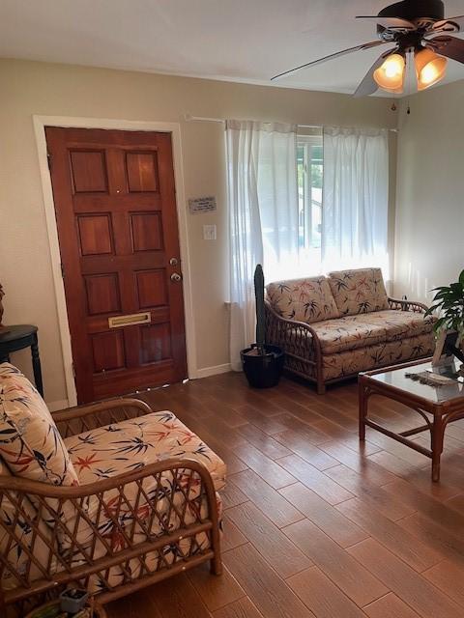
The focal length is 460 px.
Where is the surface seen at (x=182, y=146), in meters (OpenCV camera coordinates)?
(-0.41, -1.34, 3.77)

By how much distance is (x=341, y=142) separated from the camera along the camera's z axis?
4.47 metres

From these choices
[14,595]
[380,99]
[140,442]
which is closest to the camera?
[14,595]

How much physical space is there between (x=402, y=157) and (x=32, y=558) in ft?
16.0

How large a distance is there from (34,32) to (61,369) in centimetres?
227

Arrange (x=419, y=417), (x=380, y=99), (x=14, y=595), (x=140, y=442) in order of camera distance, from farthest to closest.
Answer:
(x=380, y=99) > (x=419, y=417) > (x=140, y=442) > (x=14, y=595)

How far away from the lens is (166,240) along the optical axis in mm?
3805

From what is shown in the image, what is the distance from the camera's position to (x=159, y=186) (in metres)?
3.71

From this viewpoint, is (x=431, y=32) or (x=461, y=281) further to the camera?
(x=461, y=281)

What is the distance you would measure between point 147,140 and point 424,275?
3.12 meters

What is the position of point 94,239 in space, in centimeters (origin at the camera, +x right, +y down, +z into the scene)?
(-106, -53, 353)

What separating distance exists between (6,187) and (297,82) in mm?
2612

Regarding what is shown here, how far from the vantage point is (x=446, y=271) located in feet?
15.2

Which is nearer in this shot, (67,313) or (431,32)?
(431,32)

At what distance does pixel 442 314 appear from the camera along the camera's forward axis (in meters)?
4.57

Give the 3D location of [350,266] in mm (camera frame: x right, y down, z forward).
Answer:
(1229, -447, 4750)

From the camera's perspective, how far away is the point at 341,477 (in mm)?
2469

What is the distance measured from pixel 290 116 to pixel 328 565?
3.69m

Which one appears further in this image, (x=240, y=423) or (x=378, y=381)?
(x=240, y=423)

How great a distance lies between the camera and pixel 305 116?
14.1 ft

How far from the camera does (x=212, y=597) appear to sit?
173cm

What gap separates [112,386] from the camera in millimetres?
3762

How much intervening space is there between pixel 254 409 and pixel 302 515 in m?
1.27
